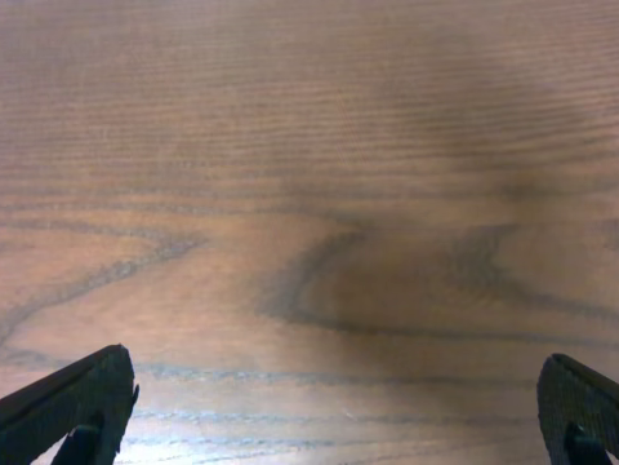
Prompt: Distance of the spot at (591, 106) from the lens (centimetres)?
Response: 22.1 centimetres

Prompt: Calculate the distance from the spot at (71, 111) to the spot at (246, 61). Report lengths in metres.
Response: 0.102 metres

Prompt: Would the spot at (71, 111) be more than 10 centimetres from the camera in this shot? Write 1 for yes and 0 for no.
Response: 1

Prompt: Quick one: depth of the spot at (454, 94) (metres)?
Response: 0.228 metres

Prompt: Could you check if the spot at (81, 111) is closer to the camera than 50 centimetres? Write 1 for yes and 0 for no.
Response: 1

